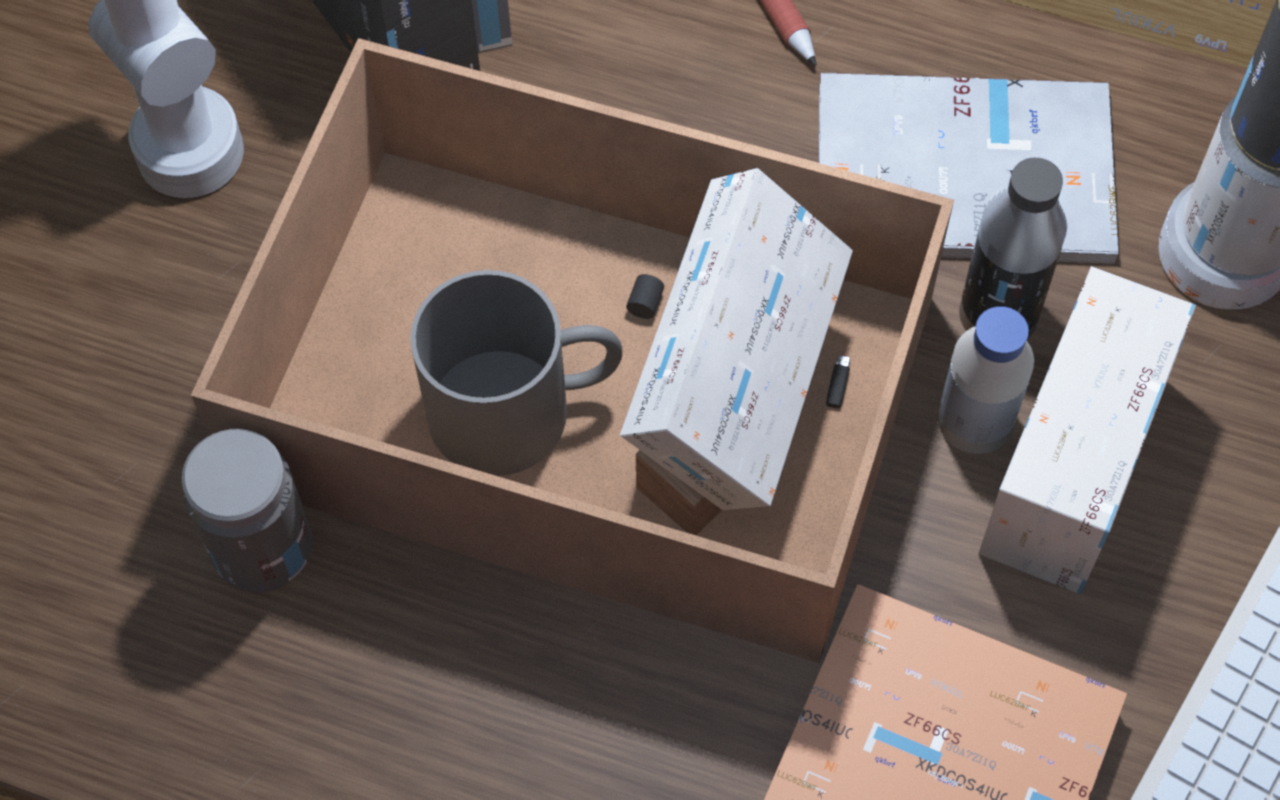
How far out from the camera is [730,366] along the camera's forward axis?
1259 millimetres

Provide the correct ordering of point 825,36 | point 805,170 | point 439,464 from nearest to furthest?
point 439,464 → point 805,170 → point 825,36

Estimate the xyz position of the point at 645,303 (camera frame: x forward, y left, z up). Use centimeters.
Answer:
(138.8, -0.3, 6.1)

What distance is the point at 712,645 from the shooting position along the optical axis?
4.292 ft

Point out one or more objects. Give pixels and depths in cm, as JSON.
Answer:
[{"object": "cap", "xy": [645, 296], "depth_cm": 139.0}, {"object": "bottle", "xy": [1017, 245], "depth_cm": 129.1}]

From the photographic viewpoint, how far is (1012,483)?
1.250 meters

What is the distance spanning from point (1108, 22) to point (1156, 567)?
1357 mm

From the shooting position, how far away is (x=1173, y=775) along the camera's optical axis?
125.6 centimetres

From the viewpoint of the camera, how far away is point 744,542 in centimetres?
133.5

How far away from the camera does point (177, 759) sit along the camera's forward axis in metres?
1.279

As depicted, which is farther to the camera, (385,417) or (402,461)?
(385,417)

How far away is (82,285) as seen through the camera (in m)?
1.422

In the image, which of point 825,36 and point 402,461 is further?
point 825,36

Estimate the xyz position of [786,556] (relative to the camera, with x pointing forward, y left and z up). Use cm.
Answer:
(133.0, -8.9, -9.5)

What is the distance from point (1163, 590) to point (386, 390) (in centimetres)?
49.3

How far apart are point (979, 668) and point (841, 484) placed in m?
0.148

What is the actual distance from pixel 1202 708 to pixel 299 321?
597mm

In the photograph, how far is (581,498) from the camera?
4.424 ft
